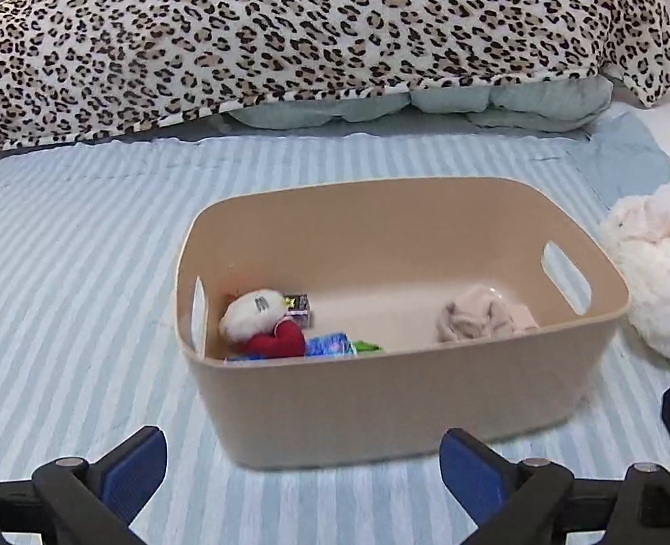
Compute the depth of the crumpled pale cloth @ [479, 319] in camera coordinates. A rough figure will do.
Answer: approximately 35 centimetres
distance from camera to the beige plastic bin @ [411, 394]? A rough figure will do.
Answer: approximately 28 centimetres
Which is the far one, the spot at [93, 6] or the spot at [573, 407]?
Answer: the spot at [93, 6]
